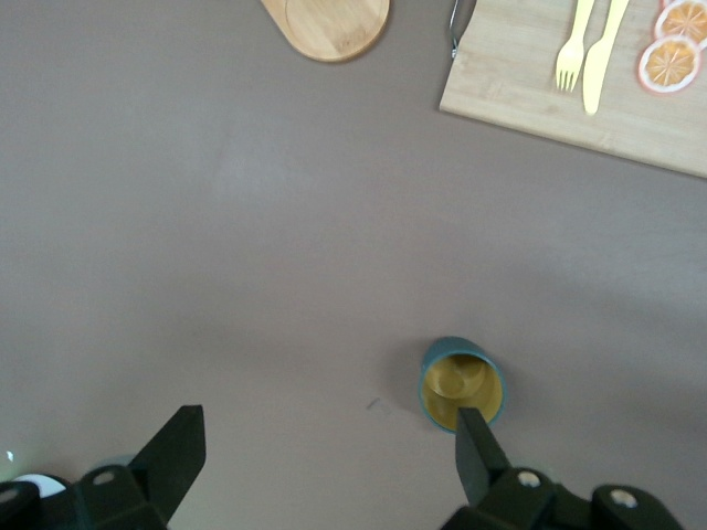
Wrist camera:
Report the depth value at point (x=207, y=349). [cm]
55.2 centimeters.
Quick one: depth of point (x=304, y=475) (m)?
0.532 meters.
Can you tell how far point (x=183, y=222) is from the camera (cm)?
55.7 centimeters.
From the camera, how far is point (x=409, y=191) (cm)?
51.2 centimeters.
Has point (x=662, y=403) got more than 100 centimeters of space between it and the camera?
No.
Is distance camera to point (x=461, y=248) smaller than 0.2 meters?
No.
